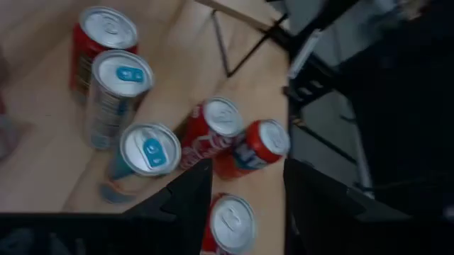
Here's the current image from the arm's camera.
> Give the along-axis distance from the fingertip plane to the red Coca-Cola can @ 215,121.
0.157 meters
> How far do the fingertips need to slide left or right to match up with the red Coca-Cola can @ 215,121?
left: 0.026 meters
